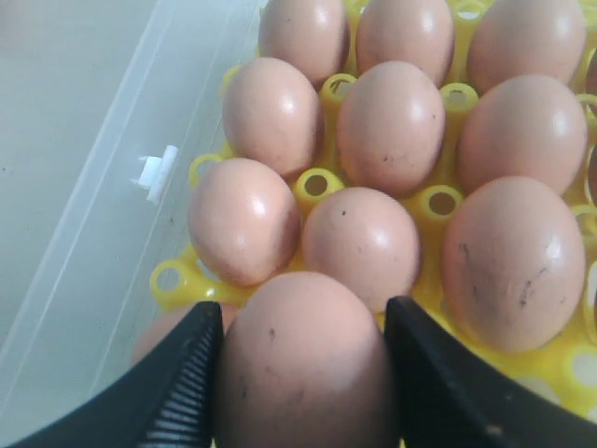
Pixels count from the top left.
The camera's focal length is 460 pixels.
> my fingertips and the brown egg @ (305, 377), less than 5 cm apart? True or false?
true
